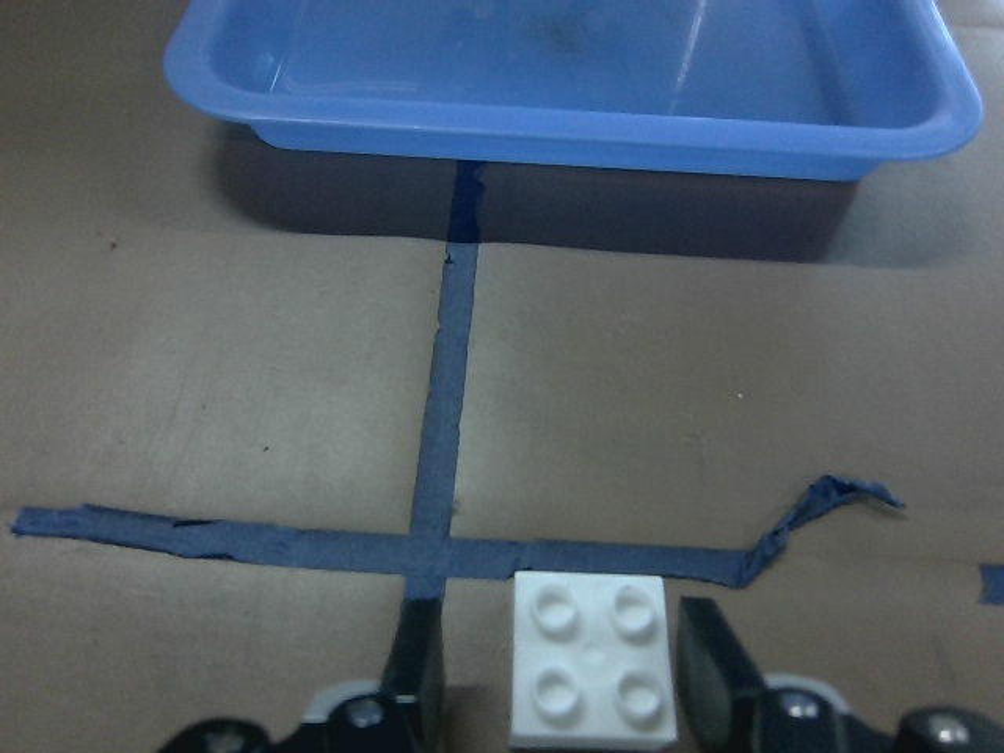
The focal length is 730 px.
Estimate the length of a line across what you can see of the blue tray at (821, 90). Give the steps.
Physical span ~ 25.2 cm
Edges: (176, 90), (974, 90)
Span in pixels = 974 - 176 = 798 px
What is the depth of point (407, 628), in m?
0.141
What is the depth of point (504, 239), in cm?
23.6
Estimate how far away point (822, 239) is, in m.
0.240
